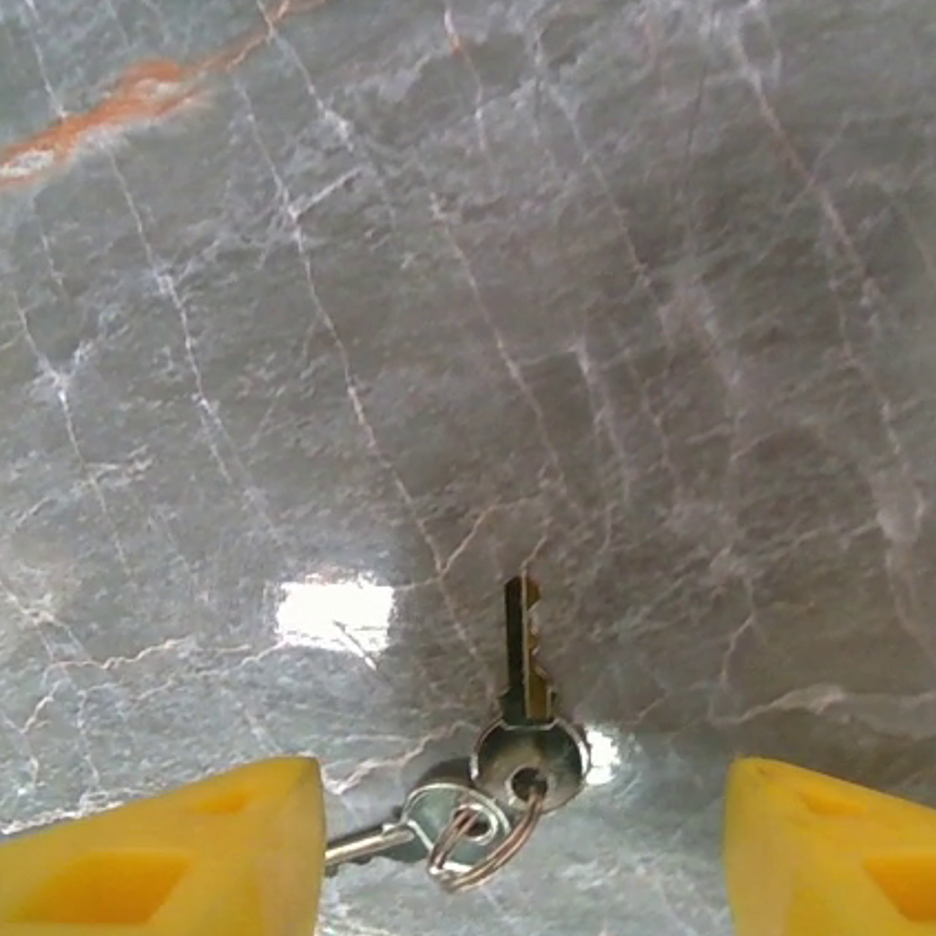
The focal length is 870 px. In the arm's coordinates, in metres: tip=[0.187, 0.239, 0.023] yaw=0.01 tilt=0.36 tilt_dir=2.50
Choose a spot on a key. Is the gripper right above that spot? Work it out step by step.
Key: pixel (518, 667)
Going straight down, the gripper lands at: (548, 753)
Gap right in the picture ≈ -0.004 m
Gap up in the picture ≈ 0.011 m
Picture right, in the arm's axes = (cos(yaw), sin(yaw)) = (cos(0.01), sin(0.01)) = (1.000, 0.010)
Picture up, in the arm's axes = (-sin(yaw), cos(yaw)) = (-0.010, 1.000)
Move = gap right × picture right + gap up × picture up = -0.004 × (1.000, 0.010) + 0.011 × (-0.010, 1.000) = (-0.004, 0.011) m
Target = tip + move = (0.187, 0.239) + (-0.004, 0.011) = (0.183, 0.250) m
Length of the move = √((-0.004)² + 0.011²) = 0.012 m
Lined up (within 0.02 m)? 0.012 < 0.02, so yes
